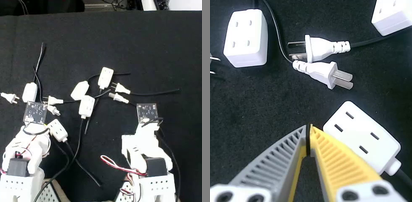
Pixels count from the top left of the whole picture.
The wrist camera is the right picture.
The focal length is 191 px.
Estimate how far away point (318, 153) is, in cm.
10.5
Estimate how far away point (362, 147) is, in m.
0.129
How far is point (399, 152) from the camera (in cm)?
14.5
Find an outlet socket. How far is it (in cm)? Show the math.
Position in the image: (363, 141)
Edge pixels: (334, 113), (399, 166)
Size in the image = √((399 − 334)² + (166 − 113)²) = 84 px
Physical size ≈ 5.6 cm
Distance = focal length × physical size ÷ size in the image = 191 × 5.6 ÷ 84 = 12.7 cm
